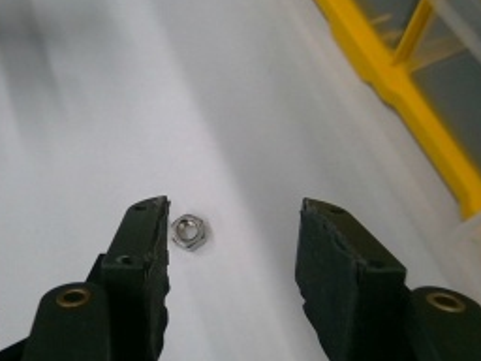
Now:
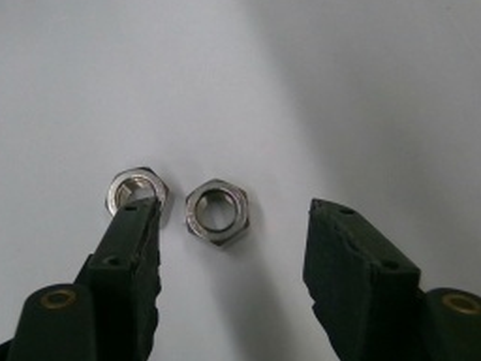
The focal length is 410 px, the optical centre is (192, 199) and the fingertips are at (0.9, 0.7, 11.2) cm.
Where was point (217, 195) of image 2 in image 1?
[187, 223]
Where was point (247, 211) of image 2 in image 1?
[203, 230]
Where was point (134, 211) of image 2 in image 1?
[144, 211]
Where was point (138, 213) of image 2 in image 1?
[148, 213]
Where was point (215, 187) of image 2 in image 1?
[186, 218]
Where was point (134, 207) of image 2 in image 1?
[143, 207]
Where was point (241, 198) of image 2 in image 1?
[200, 224]
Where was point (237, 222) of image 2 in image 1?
[198, 235]
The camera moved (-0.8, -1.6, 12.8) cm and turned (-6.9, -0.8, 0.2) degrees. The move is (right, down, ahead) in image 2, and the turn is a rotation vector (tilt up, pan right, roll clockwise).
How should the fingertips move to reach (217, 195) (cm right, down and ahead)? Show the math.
Match in image 1: (187, 223)
Lens distortion: small
Corrected for the turn = (187, 223) rotated by (6.9, 0.8, -0.2) degrees = (193, 174)
Disparity in x = 193 − 217 = -24 px
Pixels from centre = 193 − 192 = 1 px
Depth = (focal length × move right − pixels from centre × move ahead) / disparity = (410 × (-0.8) − 1 × 12.8) / (-24) = (-328 − 12.8) / (-24) = -340.8 / (-24) = 14.2 cm
Right of the camera = (x − centre x) × depth / focal length = (217 − 192) × 14.2 / 410 = 0.9 cm
Down from the camera = (y − centre y) × depth / focal length = (195 − 199) × 14.2 / 410 = -0.1 cm
From the fingertips = (right, down, depth) − fingertips = (0.9, -0.1, 14.2) − (0.9, 0.7, 11.2) = (0.0, -0.8, 3.0) cm
Between the fingers? no
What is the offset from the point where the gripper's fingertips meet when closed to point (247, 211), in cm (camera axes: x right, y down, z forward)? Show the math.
Match in image 1: (203, 230)
Lens distortion: small
Corrected for the turn = (203, 230) rotated by (6.9, 0.8, -0.2) degrees = (209, 181)
Disparity in x = 209 − 247 = -38 px
Pixels from centre = 209 − 192 = 17 px
Depth = (focal length × move right − pixels from centre × move ahead) / disparity = (410 × (-0.8) − 17 × 12.8) / (-38) = (-328 − 217.6) / (-38) = -545.6 / (-38) = 14.4 cm
Right of the camera = (x − centre x) × depth / focal length = (247 − 192) × 14.4 / 410 = 1.9 cm
Down from the camera = (y − centre y) × depth / focal length = (211 − 199) × 14.4 / 410 = 0.4 cm
From the fingertips = (right, down, depth) − fingertips = (1.9, 0.4, 14.4) − (0.9, 0.7, 11.2) = (1.0, -0.3, 3.2) cm
Between the fingers? no
